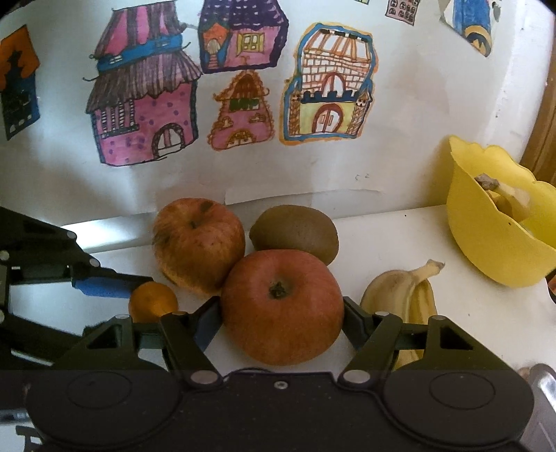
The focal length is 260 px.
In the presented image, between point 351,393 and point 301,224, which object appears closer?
point 351,393

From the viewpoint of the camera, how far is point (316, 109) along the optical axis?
183 mm

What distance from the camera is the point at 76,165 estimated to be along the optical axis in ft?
0.447

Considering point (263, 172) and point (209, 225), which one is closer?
point (209, 225)

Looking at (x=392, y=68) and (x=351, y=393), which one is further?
(x=392, y=68)

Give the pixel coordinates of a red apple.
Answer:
(281, 306)

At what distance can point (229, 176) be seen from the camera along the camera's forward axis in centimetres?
19.1

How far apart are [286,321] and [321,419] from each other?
68 mm

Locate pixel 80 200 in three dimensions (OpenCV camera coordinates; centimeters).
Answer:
(-15.0, -2.9, 15.0)

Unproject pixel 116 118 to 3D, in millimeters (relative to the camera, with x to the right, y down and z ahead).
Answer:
(-109, -80, 132)

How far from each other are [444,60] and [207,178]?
0.881 feet

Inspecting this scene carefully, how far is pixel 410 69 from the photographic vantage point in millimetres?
183

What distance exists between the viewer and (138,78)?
0.122 metres

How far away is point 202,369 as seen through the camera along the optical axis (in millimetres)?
58

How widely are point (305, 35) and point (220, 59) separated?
0.064 m

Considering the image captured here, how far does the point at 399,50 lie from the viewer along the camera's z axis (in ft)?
0.547

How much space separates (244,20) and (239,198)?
0.452 ft

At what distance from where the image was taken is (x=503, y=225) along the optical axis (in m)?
0.166
